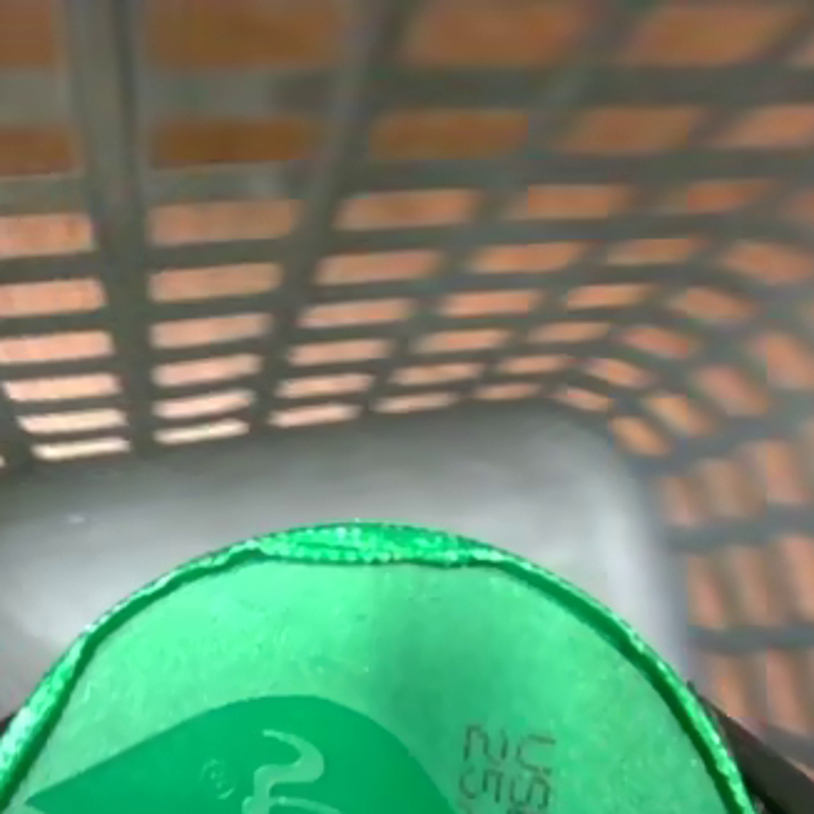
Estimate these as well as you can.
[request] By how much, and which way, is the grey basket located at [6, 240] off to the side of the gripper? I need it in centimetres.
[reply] Left by 6.1 centimetres
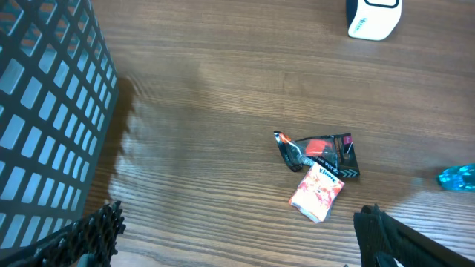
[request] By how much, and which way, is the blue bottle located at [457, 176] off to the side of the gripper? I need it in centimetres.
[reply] Right by 34.1 centimetres
